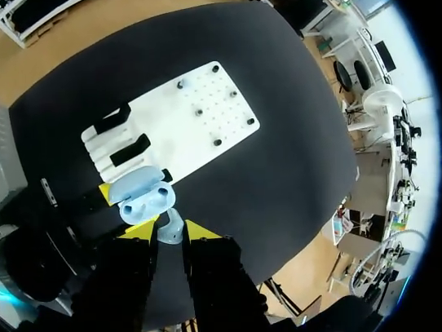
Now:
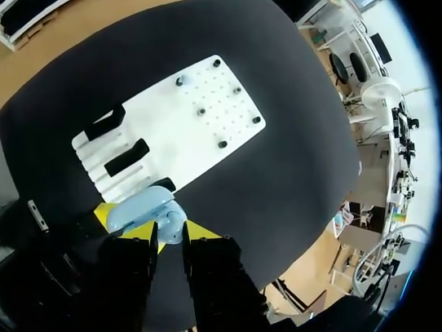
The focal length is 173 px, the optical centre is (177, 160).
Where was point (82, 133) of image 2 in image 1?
[91, 127]
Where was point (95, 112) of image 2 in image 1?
[103, 109]
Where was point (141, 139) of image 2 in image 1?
[143, 134]
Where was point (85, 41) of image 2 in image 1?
[96, 44]
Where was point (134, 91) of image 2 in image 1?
[140, 92]
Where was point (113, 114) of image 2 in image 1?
[120, 112]
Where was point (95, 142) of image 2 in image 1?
[102, 136]
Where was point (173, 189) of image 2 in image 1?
[170, 180]
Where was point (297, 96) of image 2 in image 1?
[293, 100]
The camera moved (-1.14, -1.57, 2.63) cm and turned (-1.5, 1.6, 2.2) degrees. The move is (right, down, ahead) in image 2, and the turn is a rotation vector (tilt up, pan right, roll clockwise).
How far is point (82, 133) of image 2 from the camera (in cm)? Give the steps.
In image 1: (91, 127)
Lens distortion: too large to triangulate
Depth ≈ 24.3 cm
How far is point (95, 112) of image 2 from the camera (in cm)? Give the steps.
In image 1: (103, 109)
Lens distortion: too large to triangulate
Depth ≈ 25.1 cm
